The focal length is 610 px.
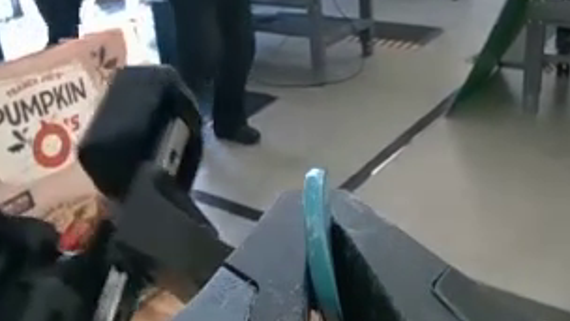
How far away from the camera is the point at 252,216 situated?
2571 millimetres

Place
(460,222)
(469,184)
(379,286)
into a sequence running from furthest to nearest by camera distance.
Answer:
(469,184)
(460,222)
(379,286)

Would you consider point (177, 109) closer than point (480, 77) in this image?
Yes

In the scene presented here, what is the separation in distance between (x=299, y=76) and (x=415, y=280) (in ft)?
13.334

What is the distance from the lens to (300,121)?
341.1 centimetres

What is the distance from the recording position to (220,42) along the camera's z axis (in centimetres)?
289.6

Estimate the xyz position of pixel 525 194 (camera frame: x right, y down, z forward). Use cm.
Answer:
(96.8, 13.2, 246.6)

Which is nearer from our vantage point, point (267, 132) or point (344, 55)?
point (267, 132)

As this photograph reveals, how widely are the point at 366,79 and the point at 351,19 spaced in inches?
27.53

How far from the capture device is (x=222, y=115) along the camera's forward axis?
3.191 metres

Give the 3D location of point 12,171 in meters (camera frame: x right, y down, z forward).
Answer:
(-0.231, 0.009, 0.510)

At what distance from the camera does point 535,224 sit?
227.9 cm

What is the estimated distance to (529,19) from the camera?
294.2cm

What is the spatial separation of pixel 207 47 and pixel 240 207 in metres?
0.787

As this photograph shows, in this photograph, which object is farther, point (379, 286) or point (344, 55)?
point (344, 55)

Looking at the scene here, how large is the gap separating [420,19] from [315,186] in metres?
5.132

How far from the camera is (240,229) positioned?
8.193 ft

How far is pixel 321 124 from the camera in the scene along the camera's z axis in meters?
3.322

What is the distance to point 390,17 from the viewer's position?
16.762ft

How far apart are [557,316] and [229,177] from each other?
5.111ft

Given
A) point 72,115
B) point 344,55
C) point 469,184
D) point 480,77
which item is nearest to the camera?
point 72,115

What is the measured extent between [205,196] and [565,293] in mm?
1519

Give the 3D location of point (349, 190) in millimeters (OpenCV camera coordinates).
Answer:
(282, 127, 2675)
